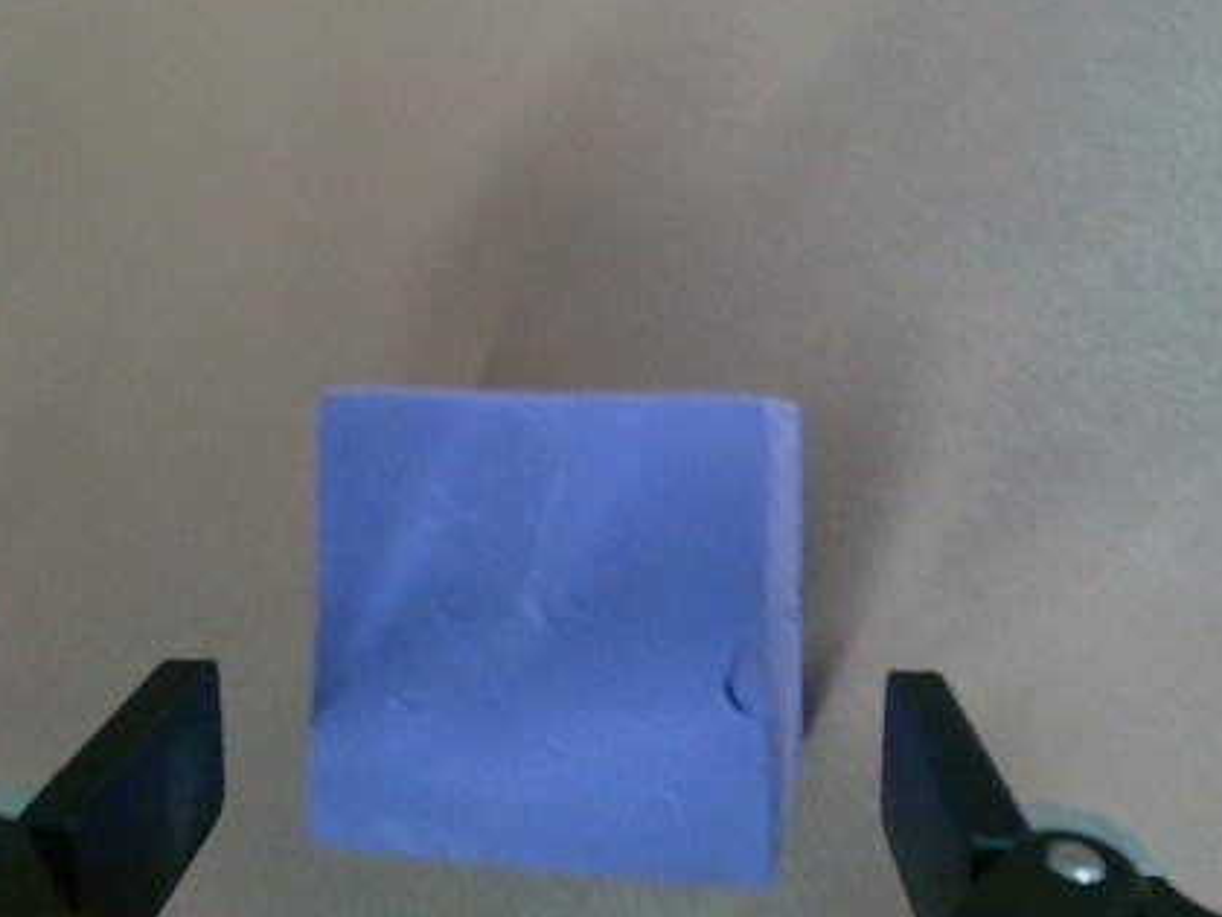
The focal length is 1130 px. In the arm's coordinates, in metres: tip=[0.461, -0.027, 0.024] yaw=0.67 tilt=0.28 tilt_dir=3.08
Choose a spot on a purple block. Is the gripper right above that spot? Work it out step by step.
Purple block: pixel (554, 685)
Spot straight below the gripper: (555, 730)
Error right in the image: about 0.007 m
Error up in the image: about 0.012 m
Image right, in the arm's axes = (cos(yaw), sin(yaw)) = (cos(0.67), sin(0.67)) = (0.784, 0.621)
Image up, in the arm's axes = (-sin(yaw), cos(yaw)) = (-0.621, 0.784)
Move = error right * image right + error up * image up = 0.007 * (0.784, 0.621) + 0.012 * (-0.621, 0.784) = (-0.002, 0.014) m
Goal = tip + move = (0.461, -0.027) + (-0.002, 0.014) = (0.459, -0.013) m
Distance to move = sqrt((-0.002)^2 + 0.014^2) = 0.014 m
Lined up (within 0.02 m)? 0.014 < 0.02, so yes
